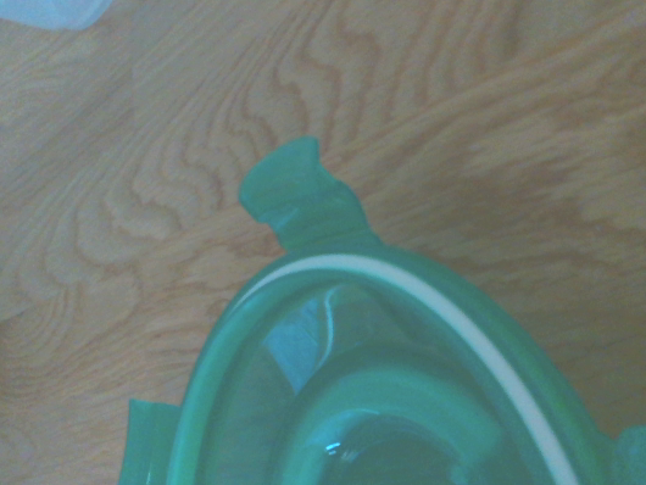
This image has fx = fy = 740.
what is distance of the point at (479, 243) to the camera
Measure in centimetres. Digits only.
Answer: 14.1
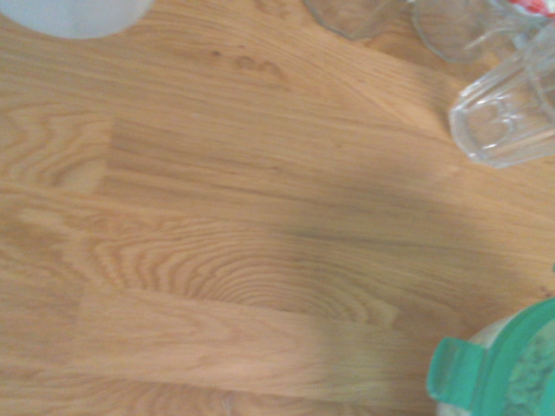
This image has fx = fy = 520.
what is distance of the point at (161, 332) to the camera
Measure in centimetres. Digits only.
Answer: 28.7
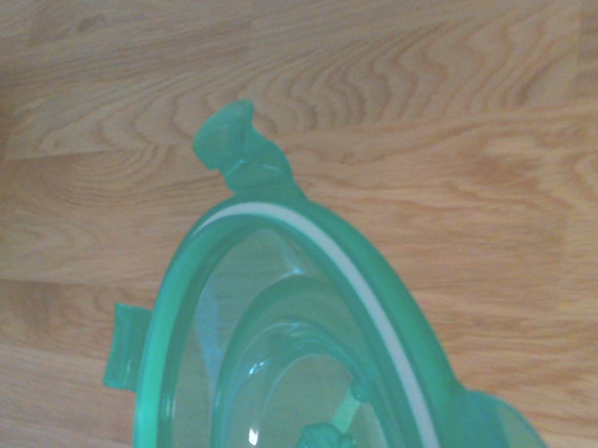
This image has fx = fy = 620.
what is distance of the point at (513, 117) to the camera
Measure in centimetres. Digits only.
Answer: 26.1
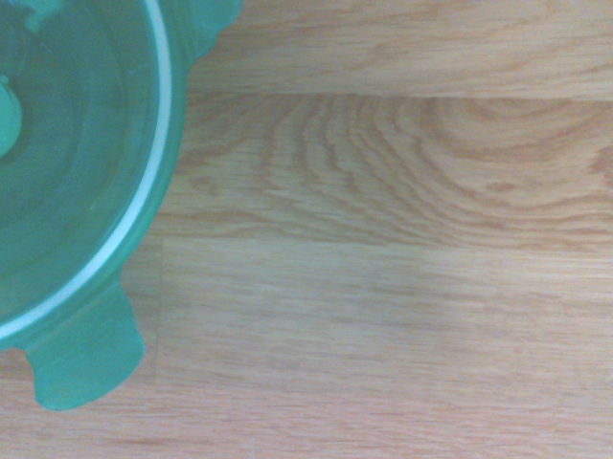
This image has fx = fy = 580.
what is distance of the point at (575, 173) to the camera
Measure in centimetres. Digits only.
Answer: 18.0
